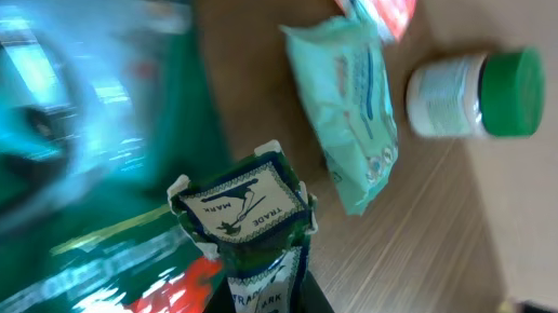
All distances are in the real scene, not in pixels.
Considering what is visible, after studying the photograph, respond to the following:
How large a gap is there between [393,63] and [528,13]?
5.56 inches

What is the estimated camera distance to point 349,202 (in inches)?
9.84

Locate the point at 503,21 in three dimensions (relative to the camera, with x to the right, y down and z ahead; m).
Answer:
(0.216, -0.130, 0.340)

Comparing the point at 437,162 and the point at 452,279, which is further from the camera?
the point at 452,279

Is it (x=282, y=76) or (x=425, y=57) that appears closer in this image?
(x=282, y=76)

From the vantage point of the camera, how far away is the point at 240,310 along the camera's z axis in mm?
68

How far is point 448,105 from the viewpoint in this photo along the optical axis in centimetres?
28.9

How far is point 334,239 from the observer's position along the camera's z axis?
0.863 feet

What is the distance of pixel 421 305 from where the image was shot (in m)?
0.352

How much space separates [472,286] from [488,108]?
0.271 metres

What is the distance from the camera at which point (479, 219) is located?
443 mm

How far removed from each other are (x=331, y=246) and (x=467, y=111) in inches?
5.94

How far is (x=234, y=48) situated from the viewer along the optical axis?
0.660ft

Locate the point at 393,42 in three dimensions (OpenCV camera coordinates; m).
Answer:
(0.099, -0.099, 0.308)

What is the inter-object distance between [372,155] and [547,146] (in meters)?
0.265

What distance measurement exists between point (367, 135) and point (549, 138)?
10.49 inches

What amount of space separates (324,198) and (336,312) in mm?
91

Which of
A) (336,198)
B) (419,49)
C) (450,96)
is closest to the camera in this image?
(336,198)

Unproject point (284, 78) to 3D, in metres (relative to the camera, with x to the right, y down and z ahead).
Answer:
(0.004, -0.050, 0.227)

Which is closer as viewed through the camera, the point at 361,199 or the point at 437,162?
the point at 361,199

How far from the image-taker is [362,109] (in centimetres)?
23.0

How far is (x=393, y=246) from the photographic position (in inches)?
12.38

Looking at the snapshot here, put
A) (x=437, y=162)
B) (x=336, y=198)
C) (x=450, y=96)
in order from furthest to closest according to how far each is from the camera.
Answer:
(x=437, y=162)
(x=450, y=96)
(x=336, y=198)
